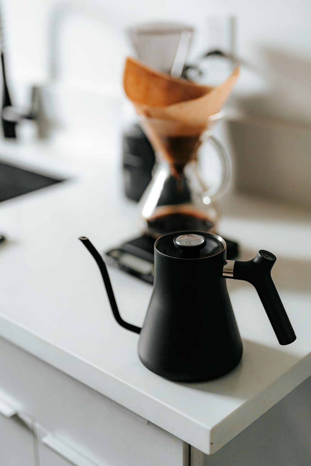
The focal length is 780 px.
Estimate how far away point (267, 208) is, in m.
1.487
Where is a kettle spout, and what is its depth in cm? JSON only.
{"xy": [108, 285], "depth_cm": 102.0}
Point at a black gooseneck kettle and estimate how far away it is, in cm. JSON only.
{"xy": [198, 307], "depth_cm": 95.5}
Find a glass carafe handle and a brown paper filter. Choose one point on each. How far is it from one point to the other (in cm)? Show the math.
Glass carafe handle: at (225, 174), depth ≈ 133.5 cm
Brown paper filter: at (174, 109), depth ≈ 120.8 cm
Offset across the image ≈ 12.8 cm
Depth offset = 133.5 - 120.8 = 12.7 cm
Straight-line distance = √(offset across the image² + depth offset²) = √(12.8² + 12.7²) = 18.0 cm
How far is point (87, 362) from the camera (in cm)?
101.6
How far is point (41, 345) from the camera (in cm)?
106.8
